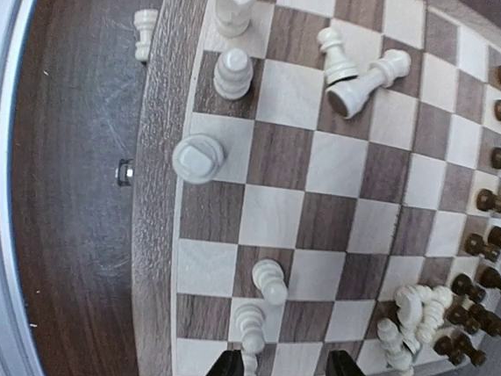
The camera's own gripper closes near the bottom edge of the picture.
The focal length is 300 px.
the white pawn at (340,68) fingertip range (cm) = 12.5
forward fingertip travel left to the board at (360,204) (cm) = 8.0
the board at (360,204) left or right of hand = right
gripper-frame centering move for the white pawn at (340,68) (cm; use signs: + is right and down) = 2.6, -9.5
